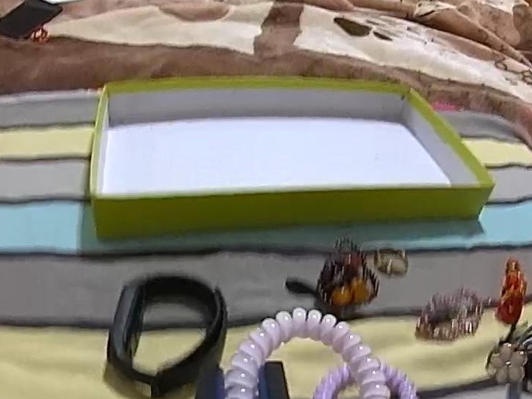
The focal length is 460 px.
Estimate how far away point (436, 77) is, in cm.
69.1
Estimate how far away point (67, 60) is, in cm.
59.2
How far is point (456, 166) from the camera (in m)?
0.334
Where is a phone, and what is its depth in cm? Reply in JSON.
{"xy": [32, 12], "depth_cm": 70.7}
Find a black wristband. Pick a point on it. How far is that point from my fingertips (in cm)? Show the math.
Where the fingertips would meet: pixel (238, 378), depth ≈ 13.1 cm
Black wristband: pixel (148, 289), depth ≈ 22.8 cm
Ahead = object depth - fingertip depth = 22.8 - 13.1 = 9.7 cm
Right of the fingertips ≈ -4.6 cm
Down from the fingertips ≈ -1.9 cm
Straight-line distance = sqrt(ahead^2 + right^2 + down^2) = sqrt(9.7^2 + (-4.6)^2 + (-1.9)^2) = 10.9 cm
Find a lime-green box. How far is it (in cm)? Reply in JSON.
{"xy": [185, 152], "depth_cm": 33.0}
